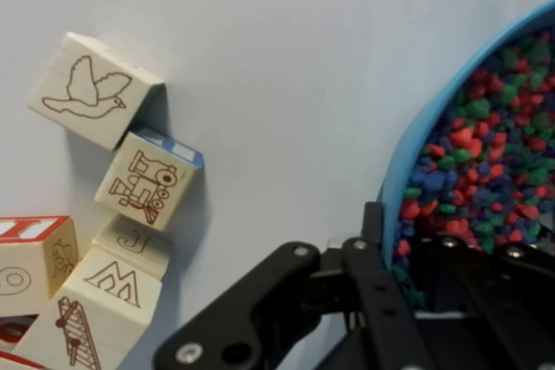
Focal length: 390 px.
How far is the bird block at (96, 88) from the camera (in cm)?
13.9
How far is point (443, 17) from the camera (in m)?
0.183
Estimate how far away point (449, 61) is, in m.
0.190
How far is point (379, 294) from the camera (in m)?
0.095
